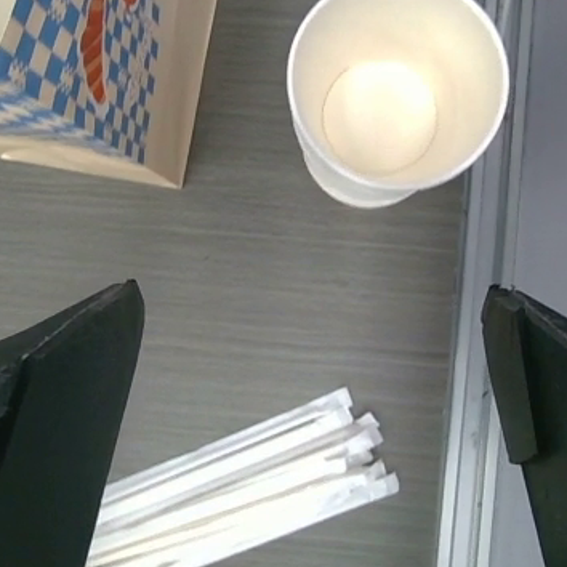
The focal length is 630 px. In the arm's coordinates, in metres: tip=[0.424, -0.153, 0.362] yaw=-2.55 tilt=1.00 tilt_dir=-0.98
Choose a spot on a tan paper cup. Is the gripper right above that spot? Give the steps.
Tan paper cup: pixel (396, 58)
Where the gripper would land: (320, 303)
Error right in the picture ≈ 0.039 m
Error up in the picture ≈ 0.122 m
Picture right, in the arm's axes = (cos(yaw), sin(yaw)) = (cos(-2.55), sin(-2.55)) = (-0.830, -0.558)
Picture up, in the arm's axes = (-sin(yaw), cos(yaw)) = (0.558, -0.830)
Move = error right × picture right + error up × picture up = 0.039 × (-0.830, -0.558) + 0.122 × (0.558, -0.830) = (0.036, -0.123) m
New position = tip + move = (0.424, -0.153) + (0.036, -0.123) = (0.460, -0.276) m
Length of the move = √(0.036² + (-0.123)²) = 0.128 m
Lined up (within 0.02 m)? 0.128 ≥ 0.02, so no
